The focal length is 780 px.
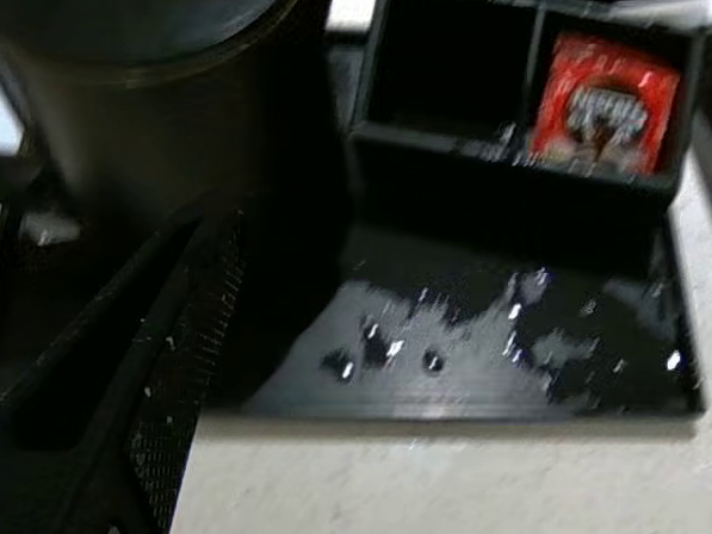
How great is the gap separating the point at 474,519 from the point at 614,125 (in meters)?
0.21

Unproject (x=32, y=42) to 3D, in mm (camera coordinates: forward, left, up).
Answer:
(250, 96, 68)

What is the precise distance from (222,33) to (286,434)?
209 mm

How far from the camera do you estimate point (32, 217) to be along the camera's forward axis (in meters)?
0.41

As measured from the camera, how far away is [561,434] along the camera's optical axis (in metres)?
0.38

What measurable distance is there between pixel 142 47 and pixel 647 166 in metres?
0.25

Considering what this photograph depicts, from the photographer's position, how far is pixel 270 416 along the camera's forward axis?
385 millimetres

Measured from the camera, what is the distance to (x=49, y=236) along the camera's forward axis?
418mm

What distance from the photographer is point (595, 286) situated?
400 mm

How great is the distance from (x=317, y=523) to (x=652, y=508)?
161 mm

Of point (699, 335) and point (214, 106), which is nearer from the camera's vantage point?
point (214, 106)

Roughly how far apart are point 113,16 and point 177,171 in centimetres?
6.6

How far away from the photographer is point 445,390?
1.255 ft

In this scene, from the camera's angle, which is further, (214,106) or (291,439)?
(291,439)

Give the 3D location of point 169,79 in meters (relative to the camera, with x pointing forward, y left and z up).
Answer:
(0.254, 0.057, 0.060)

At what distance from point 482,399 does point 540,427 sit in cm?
3.3

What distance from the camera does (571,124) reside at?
395 mm

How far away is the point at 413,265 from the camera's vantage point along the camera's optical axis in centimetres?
41.2

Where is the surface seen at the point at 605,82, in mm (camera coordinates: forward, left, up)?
(384, -130, 96)

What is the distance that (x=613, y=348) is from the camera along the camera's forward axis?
38.5cm
